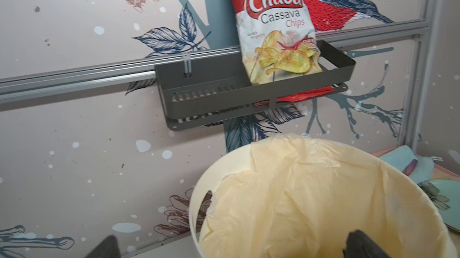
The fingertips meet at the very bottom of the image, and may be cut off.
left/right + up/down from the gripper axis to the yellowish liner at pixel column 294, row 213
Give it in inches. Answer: right: 4.5, down: 9.9
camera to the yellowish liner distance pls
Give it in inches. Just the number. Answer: 16.4
